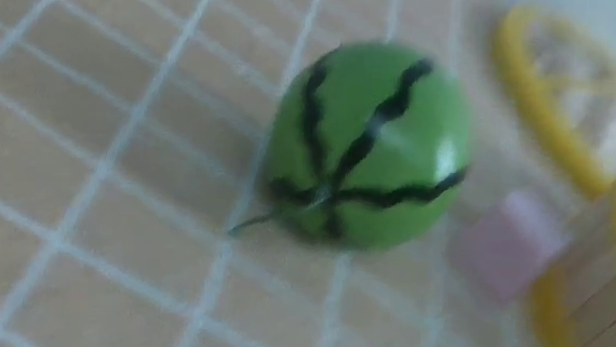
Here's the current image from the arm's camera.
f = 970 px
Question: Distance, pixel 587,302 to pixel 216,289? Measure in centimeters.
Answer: 14.8

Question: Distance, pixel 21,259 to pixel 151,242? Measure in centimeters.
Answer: 5.8

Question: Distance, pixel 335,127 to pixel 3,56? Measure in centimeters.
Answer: 11.2

